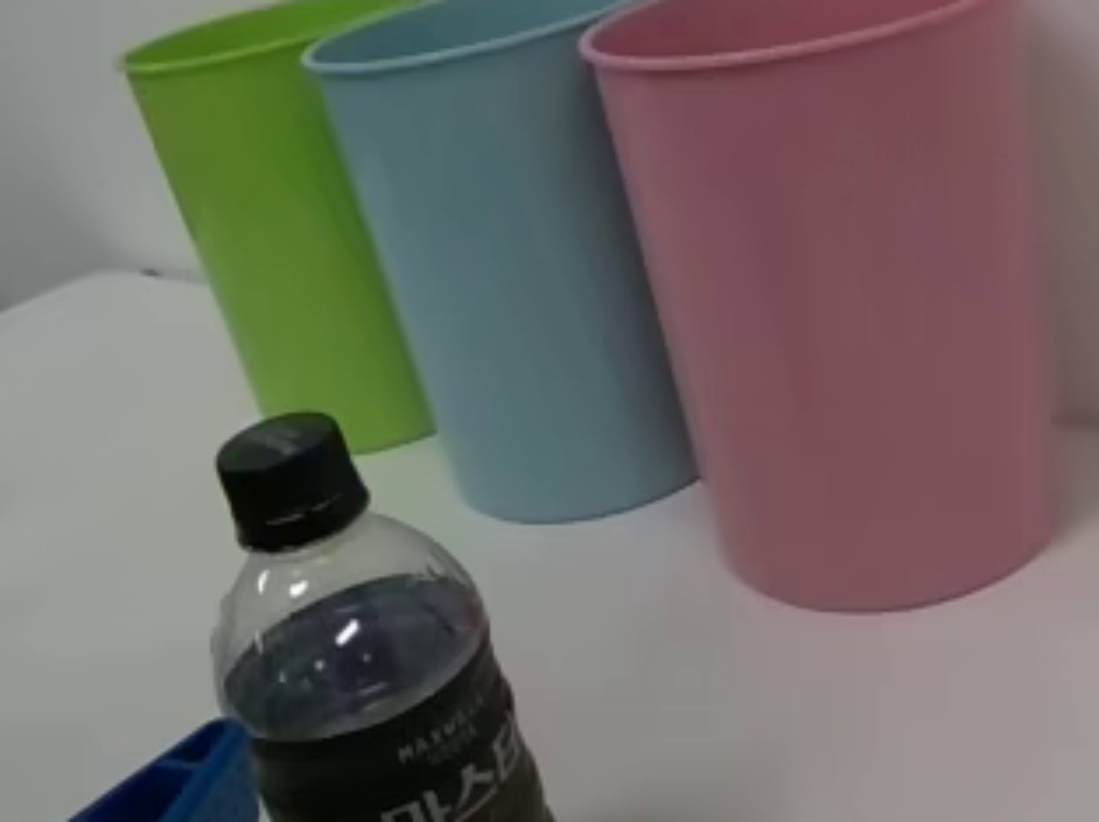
<question>Find the true width of the ridged matt black cap.
[a] 4.8 cm
[b] 8.0 cm
[c] 2.9 cm
[d] 13.4 cm</question>
<answer>c</answer>
<question>The pink bin vs the ridged matt black cap, which is nearer the lens?
[a] the ridged matt black cap
[b] the pink bin</question>
<answer>a</answer>
<question>Guess how far the bottle is from the lens.
[a] 205.8 cm
[b] 60.2 cm
[c] 32.5 cm
[d] 111.3 cm</question>
<answer>c</answer>
